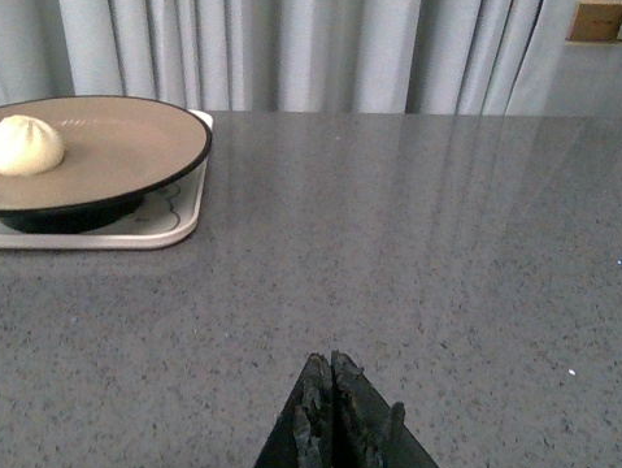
Q1. Let me know the depth of the black-rimmed tan plate at pixel (117, 147).
A1. about 17.5 inches

Q2. Estimate the distance that separates the white bun at pixel (24, 144) and the black-rimmed tan plate at pixel (117, 147).
A2. about 3.3 inches

Q3. Out of the white bun at pixel (24, 144) and the spot at pixel (130, 351), which is closer in?
A3. the spot at pixel (130, 351)

